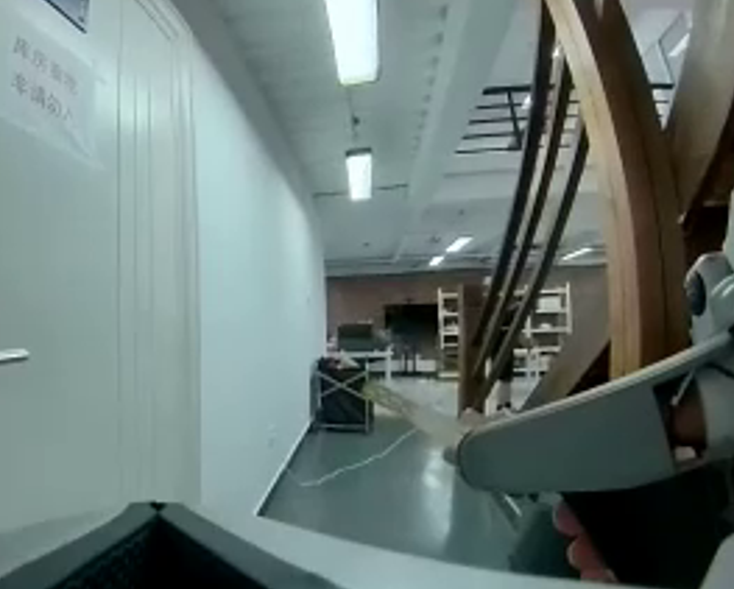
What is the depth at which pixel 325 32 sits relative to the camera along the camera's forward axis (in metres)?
2.01

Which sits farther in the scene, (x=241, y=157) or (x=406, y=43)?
(x=406, y=43)

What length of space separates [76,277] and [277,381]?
5.992 feet

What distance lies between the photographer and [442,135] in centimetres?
303.6

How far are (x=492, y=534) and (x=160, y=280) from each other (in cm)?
198.8

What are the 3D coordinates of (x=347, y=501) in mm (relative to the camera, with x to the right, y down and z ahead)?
(-43, 1140, 2321)

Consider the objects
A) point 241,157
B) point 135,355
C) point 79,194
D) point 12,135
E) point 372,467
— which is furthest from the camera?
point 372,467

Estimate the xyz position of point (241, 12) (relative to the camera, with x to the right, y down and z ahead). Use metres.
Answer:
(-0.463, -1.318, 1.725)

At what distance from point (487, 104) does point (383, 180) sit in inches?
43.66

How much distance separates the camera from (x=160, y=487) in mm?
938

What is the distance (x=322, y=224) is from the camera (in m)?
4.04

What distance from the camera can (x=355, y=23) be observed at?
60.50 inches

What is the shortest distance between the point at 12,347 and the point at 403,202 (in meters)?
3.78

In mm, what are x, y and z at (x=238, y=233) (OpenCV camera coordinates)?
(-512, -260, 1705)

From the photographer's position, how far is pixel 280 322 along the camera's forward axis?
2.47 meters

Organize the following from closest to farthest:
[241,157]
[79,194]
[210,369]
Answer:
[79,194] < [210,369] < [241,157]

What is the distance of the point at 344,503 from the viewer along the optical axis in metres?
2.27

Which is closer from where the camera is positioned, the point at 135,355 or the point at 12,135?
the point at 12,135

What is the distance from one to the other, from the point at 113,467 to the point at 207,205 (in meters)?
0.93

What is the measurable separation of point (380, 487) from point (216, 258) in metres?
1.84

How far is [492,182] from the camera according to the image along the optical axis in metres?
4.20

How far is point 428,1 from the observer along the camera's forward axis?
1916 mm

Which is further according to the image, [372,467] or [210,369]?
[372,467]
